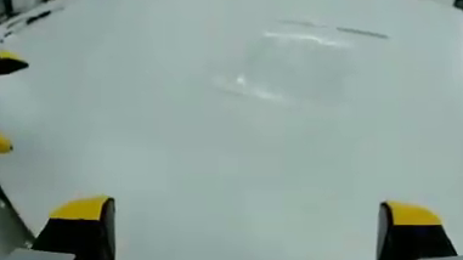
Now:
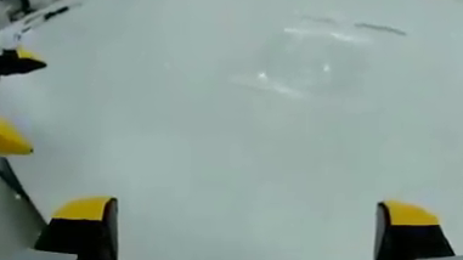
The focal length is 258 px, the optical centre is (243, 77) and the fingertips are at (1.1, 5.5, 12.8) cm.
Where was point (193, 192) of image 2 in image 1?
[179, 194]
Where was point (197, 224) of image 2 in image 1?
[185, 226]
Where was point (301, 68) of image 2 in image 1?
[285, 72]
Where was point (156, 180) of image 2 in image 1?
[141, 182]
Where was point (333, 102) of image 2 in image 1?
[316, 107]
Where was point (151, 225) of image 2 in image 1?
[140, 227]
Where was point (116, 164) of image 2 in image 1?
[99, 166]
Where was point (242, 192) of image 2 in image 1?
[227, 195]
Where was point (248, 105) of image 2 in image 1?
[231, 109]
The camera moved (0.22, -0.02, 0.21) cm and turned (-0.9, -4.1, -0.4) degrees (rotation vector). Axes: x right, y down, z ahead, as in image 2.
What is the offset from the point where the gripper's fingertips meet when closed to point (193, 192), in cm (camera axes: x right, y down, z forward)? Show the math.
Same point in image 1: (179, 194)
Lens distortion: too large to triangulate
Depth by eye ~ 19.9 cm
Right of the camera ~ -4.2 cm
Down from the camera ~ 9.7 cm
From the fingertips = (right, down, depth) - fingertips = (-4.2, 9.7, 19.9) - (1.1, 5.5, 12.8) = (-5.3, 4.2, 7.1) cm
Between the fingers? no
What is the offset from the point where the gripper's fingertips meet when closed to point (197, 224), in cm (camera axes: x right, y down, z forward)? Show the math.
Same point in image 1: (185, 226)
Lens distortion: too large to triangulate
Depth by eye ~ 17.3 cm
Right of the camera ~ -3.5 cm
Down from the camera ~ 11.3 cm
From the fingertips = (right, down, depth) - fingertips = (-3.5, 11.3, 17.3) - (1.1, 5.5, 12.8) = (-4.6, 5.8, 4.5) cm
Between the fingers? no
